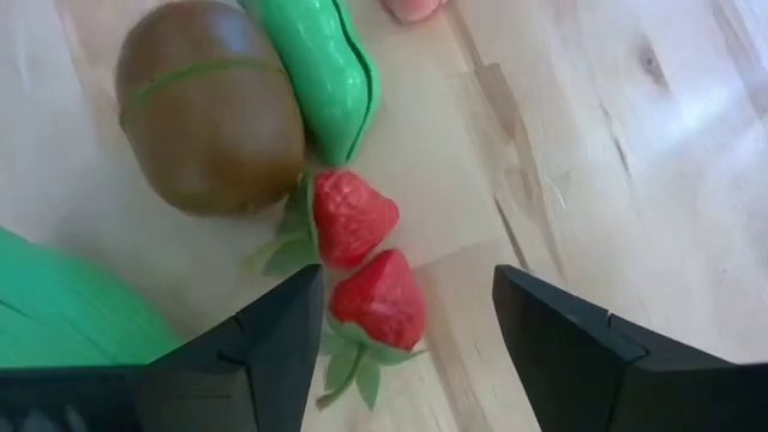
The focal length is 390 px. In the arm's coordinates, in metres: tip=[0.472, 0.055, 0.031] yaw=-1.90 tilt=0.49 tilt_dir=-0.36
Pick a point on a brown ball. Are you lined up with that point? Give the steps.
Brown ball: at (209, 108)
Where the gripper would land: (413, 278)
Offset right in the picture ≈ -0.056 m
Offset up in the picture ≈ 0.044 m
Picture right, in the arm's axes = (cos(yaw), sin(yaw)) = (cos(-1.90), sin(-1.90)) = (-0.323, -0.946)
Picture up, in the arm's axes = (-sin(yaw), cos(yaw)) = (0.946, -0.323)
Move = offset right · picture right + offset up · picture up = -0.056 · (-0.323, -0.946) + 0.044 · (0.946, -0.323) = (0.060, 0.039) m
Goal = tip + move = (0.472, 0.055) + (0.060, 0.039) = (0.532, 0.094) m
Length of the move = √(0.060² + 0.039²) = 0.072 m
Lined up (within 0.02 m)? 0.072 ≥ 0.02, so no
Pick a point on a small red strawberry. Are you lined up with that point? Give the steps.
Small red strawberry: at (377, 299)
Where the gripper would land: (413, 278)
Offset right in the picture ≈ -0.013 m
Offset up in the picture ≈ -0.006 m
Picture right, in the arm's axes = (cos(yaw), sin(yaw)) = (cos(-1.90), sin(-1.90)) = (-0.323, -0.946)
Picture up, in the arm's axes = (-sin(yaw), cos(yaw)) = (0.946, -0.323)
Move = offset right · picture right + offset up · picture up = -0.013 · (-0.323, -0.946) + (-0.006) · (0.946, -0.323) = (-0.001, 0.014) m
Goal = tip + move = (0.472, 0.055) + (-0.001, 0.014) = (0.471, 0.069) m
Length of the move = √((-0.001)² + 0.014²) = 0.014 m
Lined up (within 0.02 m)? 0.014 < 0.02, so yes
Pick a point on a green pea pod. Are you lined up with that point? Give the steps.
Green pea pod: at (307, 24)
Where the gripper would land: (413, 278)
Offset right in the picture ≈ -0.034 m
Offset up in the picture ≈ 0.079 m
Picture right, in the arm's axes = (cos(yaw), sin(yaw)) = (cos(-1.90), sin(-1.90)) = (-0.323, -0.946)
Picture up, in the arm's axes = (-sin(yaw), cos(yaw)) = (0.946, -0.323)
Move = offset right · picture right + offset up · picture up = -0.034 · (-0.323, -0.946) + 0.079 · (0.946, -0.323) = (0.086, 0.007) m
Goal = tip + move = (0.472, 0.055) + (0.086, 0.007) = (0.558, 0.062) m
Length of the move = √(0.086² + 0.007²) = 0.086 m
Lined up (within 0.02 m)? 0.086 ≥ 0.02, so no
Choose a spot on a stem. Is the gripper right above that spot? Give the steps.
Stem: at (255, 262)
Where the gripper would land: (413, 278)
Offset right in the picture ≈ -0.056 m
Offset up in the picture ≈ 0.005 m
Picture right, in the arm's axes = (cos(yaw), sin(yaw)) = (cos(-1.90), sin(-1.90)) = (-0.323, -0.946)
Picture up, in the arm's axes = (-sin(yaw), cos(yaw)) = (0.946, -0.323)
Move = offset right · picture right + offset up · picture up = -0.056 · (-0.323, -0.946) + 0.005 · (0.946, -0.323) = (0.023, 0.051) m
Goal = tip + move = (0.472, 0.055) + (0.023, 0.051) = (0.495, 0.106) m
Length of the move = √(0.023² + 0.051²) = 0.056 m
Lined up (within 0.02 m)? 0.056 ≥ 0.02, so no
